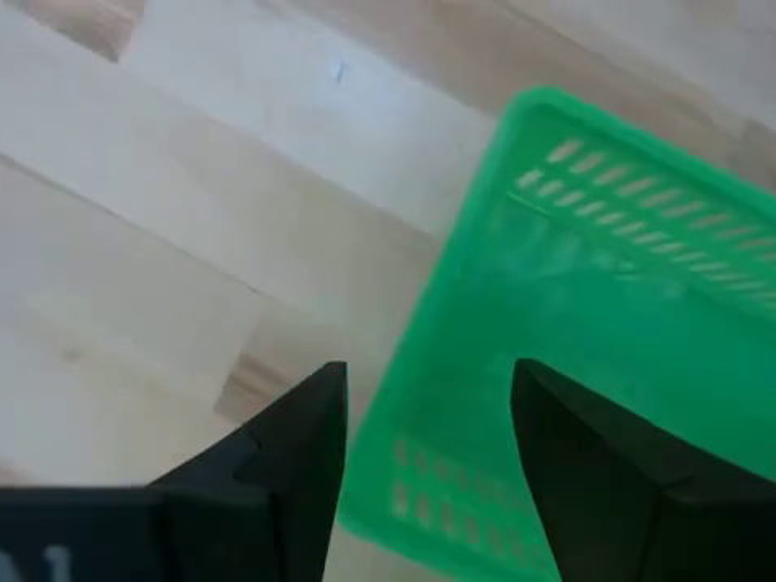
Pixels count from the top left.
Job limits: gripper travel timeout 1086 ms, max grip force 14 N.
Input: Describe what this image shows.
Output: A wrist camera view looks down past two dark gripper fingers at an empty green slotted basket on a light wood surface.
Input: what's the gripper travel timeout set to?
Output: 1086 ms
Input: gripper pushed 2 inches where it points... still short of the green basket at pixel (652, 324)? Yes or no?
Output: yes
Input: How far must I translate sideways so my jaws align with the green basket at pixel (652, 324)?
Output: right 3.4 inches
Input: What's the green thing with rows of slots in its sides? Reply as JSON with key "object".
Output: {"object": "basket"}
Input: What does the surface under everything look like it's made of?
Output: It looks like light-coloured wood planks.
